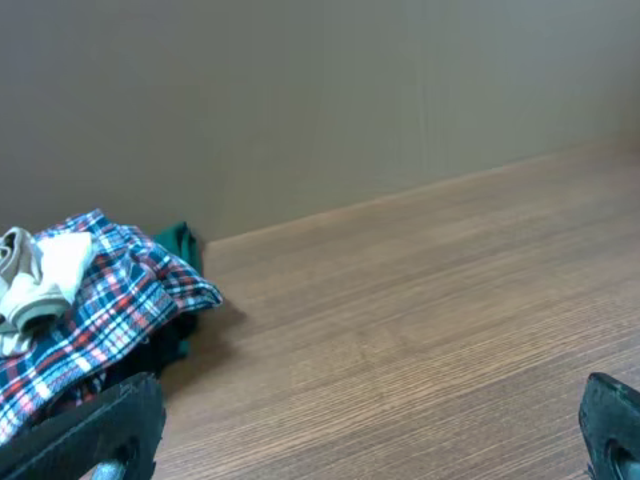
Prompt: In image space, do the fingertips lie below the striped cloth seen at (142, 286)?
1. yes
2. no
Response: 1

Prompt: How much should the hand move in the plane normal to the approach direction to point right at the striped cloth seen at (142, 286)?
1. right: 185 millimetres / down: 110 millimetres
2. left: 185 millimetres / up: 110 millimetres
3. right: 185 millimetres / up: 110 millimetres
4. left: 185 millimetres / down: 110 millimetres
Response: 4

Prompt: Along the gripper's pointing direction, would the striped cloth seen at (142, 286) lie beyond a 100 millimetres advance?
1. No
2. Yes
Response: 2

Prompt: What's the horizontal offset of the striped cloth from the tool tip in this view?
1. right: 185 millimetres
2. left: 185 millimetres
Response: 2

